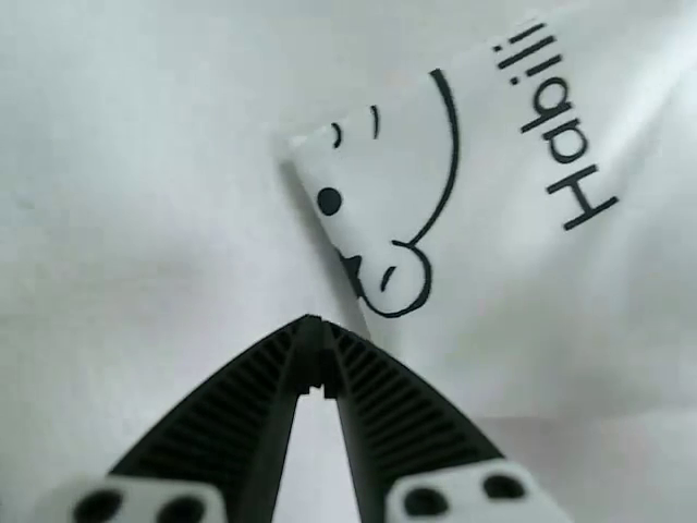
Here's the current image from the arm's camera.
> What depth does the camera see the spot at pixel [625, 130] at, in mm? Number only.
185
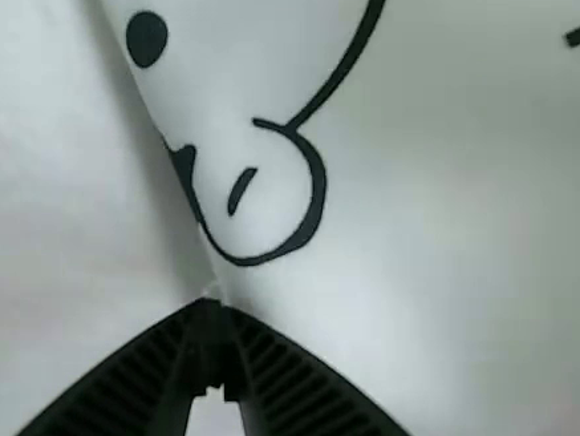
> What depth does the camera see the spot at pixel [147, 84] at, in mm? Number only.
133
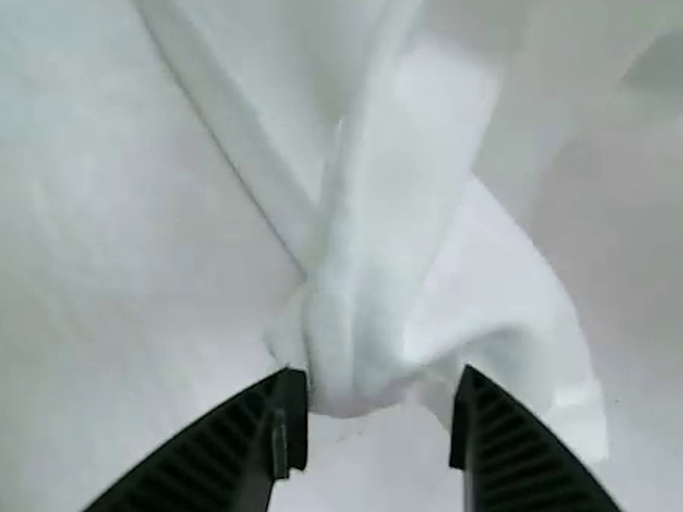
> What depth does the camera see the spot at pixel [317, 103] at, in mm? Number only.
195
